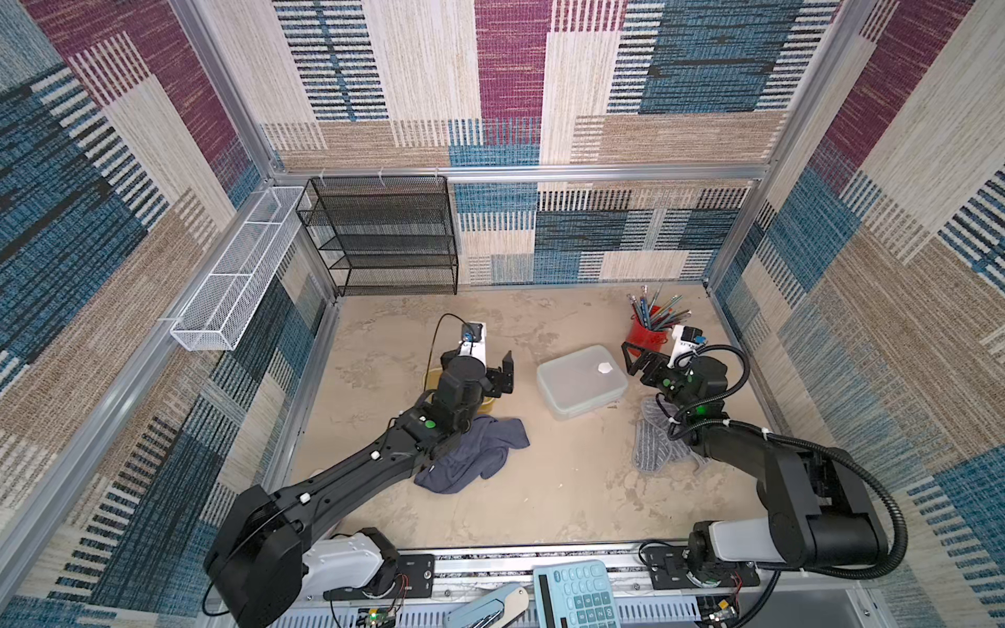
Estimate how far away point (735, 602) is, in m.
0.723
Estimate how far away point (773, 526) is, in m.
0.479
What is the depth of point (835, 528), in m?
0.436
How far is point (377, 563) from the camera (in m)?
0.623
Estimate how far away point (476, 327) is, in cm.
67.3
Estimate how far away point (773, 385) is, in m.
1.001
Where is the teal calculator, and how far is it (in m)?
(564, 591), 0.715 m
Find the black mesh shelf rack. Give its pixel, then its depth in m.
(369, 235), 1.113 m
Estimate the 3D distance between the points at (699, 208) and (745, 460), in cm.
73.6
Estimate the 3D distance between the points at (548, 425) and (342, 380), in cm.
54.4
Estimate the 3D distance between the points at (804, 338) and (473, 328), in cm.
75.3
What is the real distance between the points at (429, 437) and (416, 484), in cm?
34.3
